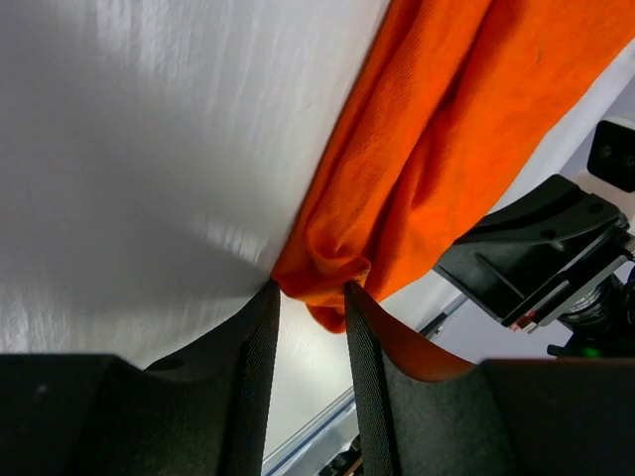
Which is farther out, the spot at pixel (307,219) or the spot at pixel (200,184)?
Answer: spot at pixel (307,219)
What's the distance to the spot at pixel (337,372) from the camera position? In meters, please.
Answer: 0.351
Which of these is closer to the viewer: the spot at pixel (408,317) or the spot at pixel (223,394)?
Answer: spot at pixel (223,394)
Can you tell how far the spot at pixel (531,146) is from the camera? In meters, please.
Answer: 0.191
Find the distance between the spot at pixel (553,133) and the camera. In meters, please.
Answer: 0.356
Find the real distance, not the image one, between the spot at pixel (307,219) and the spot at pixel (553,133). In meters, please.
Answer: 0.324
